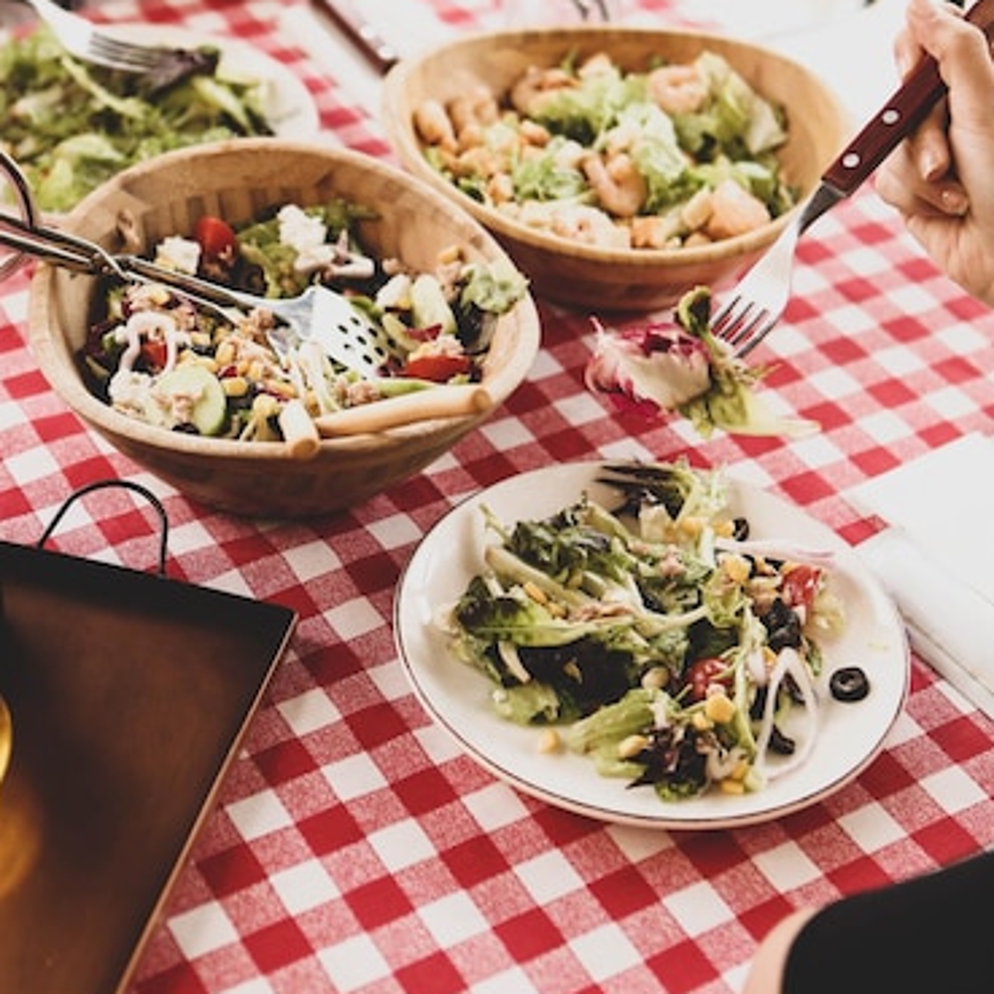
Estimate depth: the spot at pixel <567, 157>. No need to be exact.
Depth: 136cm.
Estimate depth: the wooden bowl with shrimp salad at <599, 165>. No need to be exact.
Depth: 136cm.
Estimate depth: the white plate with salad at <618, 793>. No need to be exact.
Depth: 106cm.
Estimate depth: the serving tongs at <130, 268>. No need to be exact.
Depth: 116cm.
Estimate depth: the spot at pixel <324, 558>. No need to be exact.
Depth: 118cm.
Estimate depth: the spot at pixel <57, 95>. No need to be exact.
Depth: 143cm.
